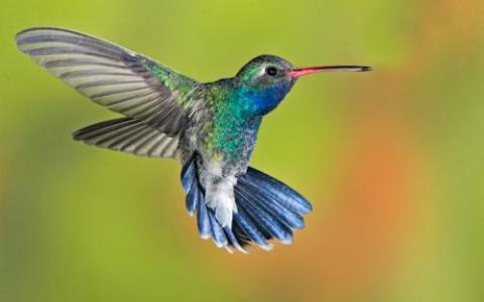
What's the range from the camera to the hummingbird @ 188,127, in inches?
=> That's 12.5 inches.
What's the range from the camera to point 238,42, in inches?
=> That's 16.5 inches.
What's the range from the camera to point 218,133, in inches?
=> That's 12.4 inches.
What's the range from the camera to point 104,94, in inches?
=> That's 11.8 inches.
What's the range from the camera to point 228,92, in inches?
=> That's 12.2 inches.
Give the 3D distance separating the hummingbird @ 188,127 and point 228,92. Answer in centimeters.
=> Best guess: 1.6 centimeters.
